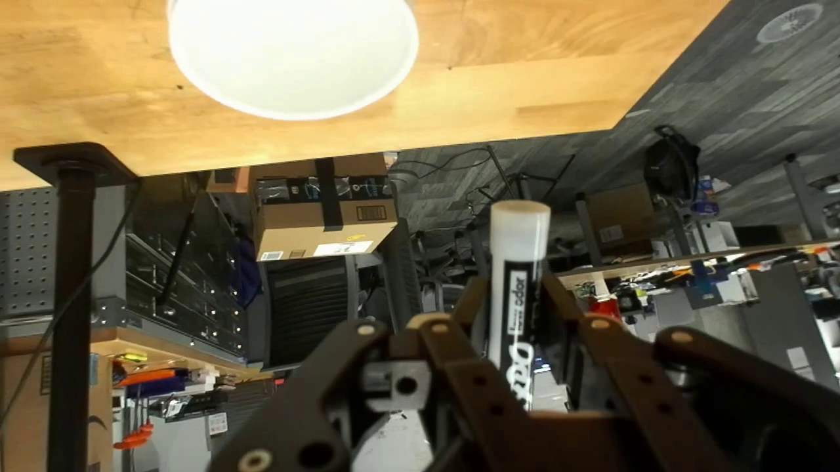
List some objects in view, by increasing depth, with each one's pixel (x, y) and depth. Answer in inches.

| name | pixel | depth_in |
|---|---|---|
| cardboard box | [24, 443] | 36.0 |
| cardboard box | [340, 205] | 47.8 |
| black backpack | [671, 168] | 125.6 |
| cardboard box | [626, 216] | 148.1 |

